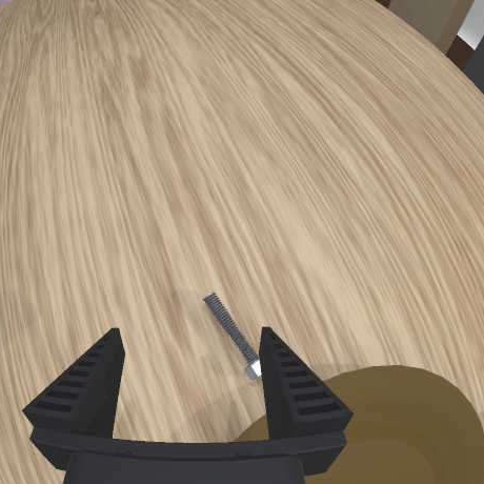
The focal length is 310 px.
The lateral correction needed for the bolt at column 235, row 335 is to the right.
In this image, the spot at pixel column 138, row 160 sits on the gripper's left.
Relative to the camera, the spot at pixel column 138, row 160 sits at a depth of 260 millimetres.
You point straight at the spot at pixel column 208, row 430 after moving 9 millimetres to the right and 92 millimetres down.
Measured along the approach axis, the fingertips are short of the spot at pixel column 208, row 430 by 7 millimetres.
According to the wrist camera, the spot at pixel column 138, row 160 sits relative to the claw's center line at 49 millimetres up.
